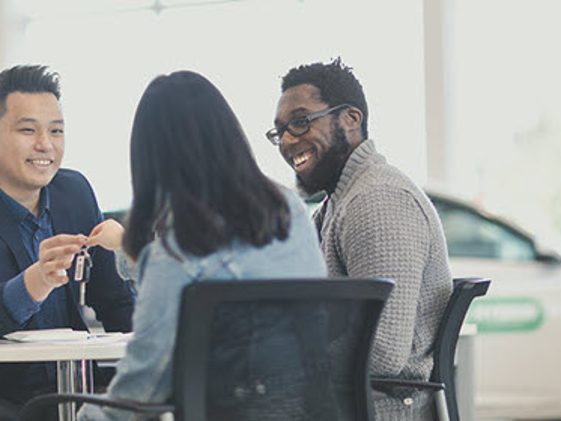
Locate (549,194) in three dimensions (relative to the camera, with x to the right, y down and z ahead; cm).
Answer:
(289, -17, 1221)

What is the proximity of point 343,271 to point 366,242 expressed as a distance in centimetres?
17

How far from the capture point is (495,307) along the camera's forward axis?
19.6 ft

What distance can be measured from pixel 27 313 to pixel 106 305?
0.51m

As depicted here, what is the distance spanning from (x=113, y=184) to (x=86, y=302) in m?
5.48

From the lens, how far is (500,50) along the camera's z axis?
9.19 metres

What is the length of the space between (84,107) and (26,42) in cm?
74

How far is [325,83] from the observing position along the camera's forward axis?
2884mm

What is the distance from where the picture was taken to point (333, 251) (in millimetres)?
2682

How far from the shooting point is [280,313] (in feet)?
5.83

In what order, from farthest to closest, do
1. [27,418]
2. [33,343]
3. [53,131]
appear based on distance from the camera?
[53,131]
[33,343]
[27,418]

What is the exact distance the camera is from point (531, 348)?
601cm

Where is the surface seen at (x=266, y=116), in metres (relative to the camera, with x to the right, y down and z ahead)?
(-0.10, -0.69, 8.32)

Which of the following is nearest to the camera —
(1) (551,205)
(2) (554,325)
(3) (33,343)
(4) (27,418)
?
(4) (27,418)

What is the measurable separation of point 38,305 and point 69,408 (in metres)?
0.26

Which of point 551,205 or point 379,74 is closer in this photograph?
point 379,74

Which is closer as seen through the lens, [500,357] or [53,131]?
[53,131]

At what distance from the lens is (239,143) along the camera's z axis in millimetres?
1887

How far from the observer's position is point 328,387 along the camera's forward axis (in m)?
1.91

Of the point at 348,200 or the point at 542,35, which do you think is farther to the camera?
the point at 542,35

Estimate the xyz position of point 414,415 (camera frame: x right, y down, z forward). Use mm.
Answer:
(294, 451, 2501)

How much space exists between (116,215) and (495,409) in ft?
8.69

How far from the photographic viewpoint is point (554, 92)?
1114cm
